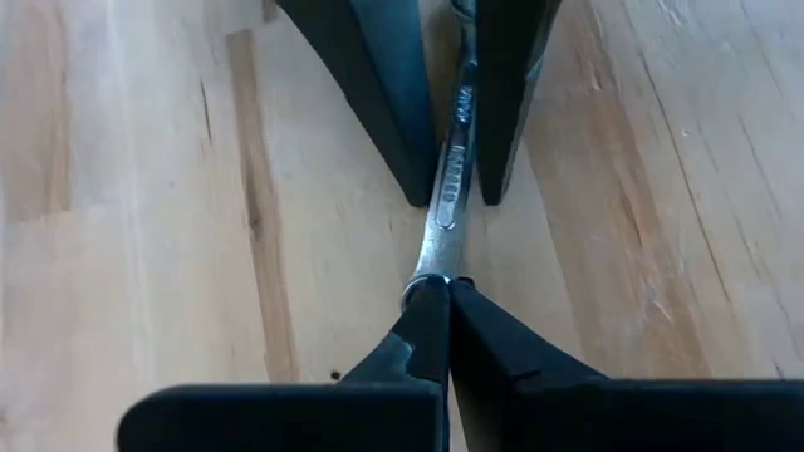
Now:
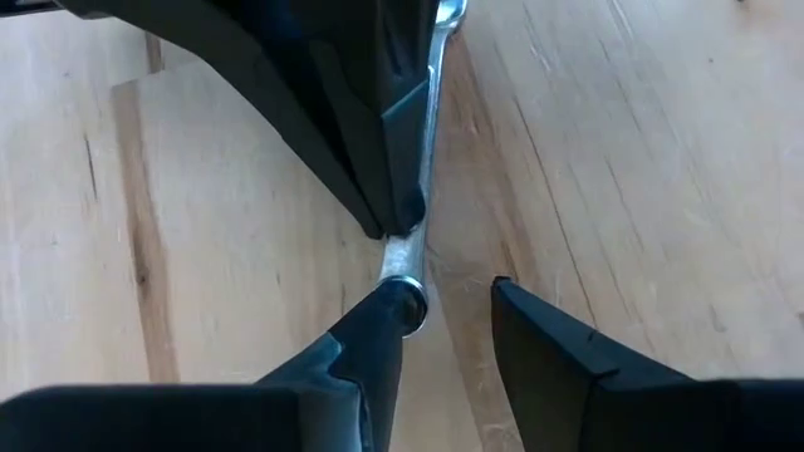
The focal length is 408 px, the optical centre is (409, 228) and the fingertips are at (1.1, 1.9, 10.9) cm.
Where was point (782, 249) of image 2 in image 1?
out of view
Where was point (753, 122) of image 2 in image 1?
out of view
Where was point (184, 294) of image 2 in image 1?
[295, 237]
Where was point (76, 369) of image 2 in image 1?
[193, 306]
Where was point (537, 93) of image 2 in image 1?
[665, 50]
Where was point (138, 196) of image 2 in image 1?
[252, 140]
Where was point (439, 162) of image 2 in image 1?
[558, 118]
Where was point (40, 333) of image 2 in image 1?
[159, 270]
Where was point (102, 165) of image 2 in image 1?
[217, 109]
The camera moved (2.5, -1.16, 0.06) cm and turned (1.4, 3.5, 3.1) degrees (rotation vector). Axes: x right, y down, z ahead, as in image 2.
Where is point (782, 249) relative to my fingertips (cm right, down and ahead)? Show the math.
In image 1: out of view, so can't triangulate
Depth by eye ≈ 10.4 cm
Right of the camera = (x - centre x) × depth / focal length = (782 - 409) × 10.4 / 408 = 9.5 cm
Down from the camera = (y - centre y) × depth / focal length = (249 - 228) × 10.4 / 408 = 0.5 cm
From the fingertips = (right, down, depth) - fingertips = (9.5, 0.5, 10.4) - (1.1, 1.9, 10.9) = (8.4, -1.4, -0.5) cm
Between the fingers? no
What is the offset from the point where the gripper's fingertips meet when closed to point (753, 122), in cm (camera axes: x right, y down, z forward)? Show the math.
In image 1: out of view, so can't triangulate
Depth by eye ≈ 11.0 cm
Right of the camera = (x - centre x) × depth / focal length = (753 - 409) × 11.0 / 408 = 9.3 cm
Down from the camera = (y - centre y) × depth / focal length = (122 - 228) × 11.0 / 408 = -2.9 cm
From the fingertips = (right, down, depth) - fingertips = (9.3, -2.9, 11.0) - (1.1, 1.9, 10.9) = (8.2, -4.8, 0.1) cm
Between the fingers? no
